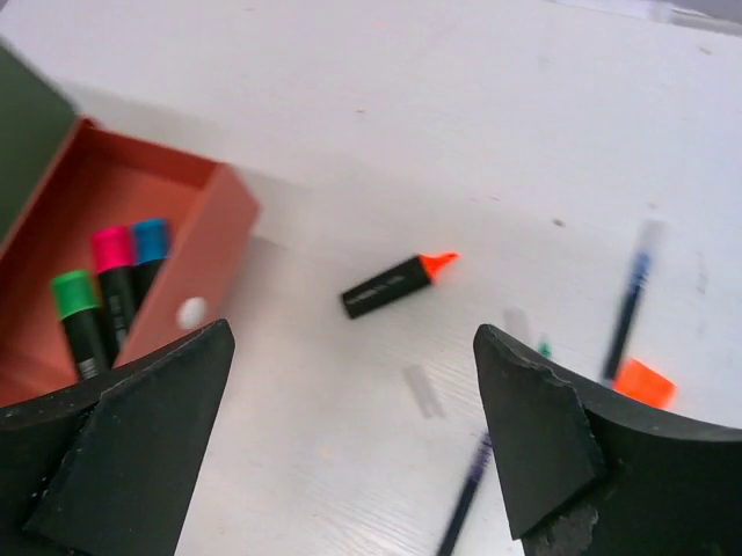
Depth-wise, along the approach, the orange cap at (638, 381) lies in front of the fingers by 6.8 cm.
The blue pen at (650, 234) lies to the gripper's right.
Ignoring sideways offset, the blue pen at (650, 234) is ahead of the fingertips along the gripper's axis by 17.4 cm.
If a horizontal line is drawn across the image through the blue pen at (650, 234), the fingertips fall below it.
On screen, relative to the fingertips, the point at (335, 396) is lower.
